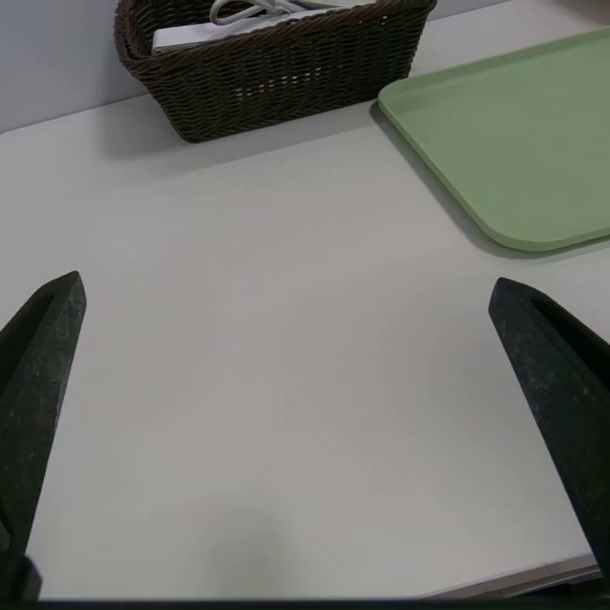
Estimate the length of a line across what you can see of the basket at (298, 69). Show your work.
Actual span ≈ 26.0 cm
Edges: (129, 71), (407, 71)
Span in pixels = 407 − 129 = 278 px
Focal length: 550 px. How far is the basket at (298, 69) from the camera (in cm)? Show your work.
Distance = focal length × actual span / span in pixels = 550 × 26.0 / 278 = 51.4 cm
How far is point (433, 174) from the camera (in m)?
0.431
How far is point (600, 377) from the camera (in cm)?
9.2
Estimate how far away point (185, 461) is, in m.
0.291
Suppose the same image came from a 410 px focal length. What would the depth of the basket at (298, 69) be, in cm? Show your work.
Distance = focal length × actual span / span in pixels = 410 × 26.0 / 278 = 38.3 cm
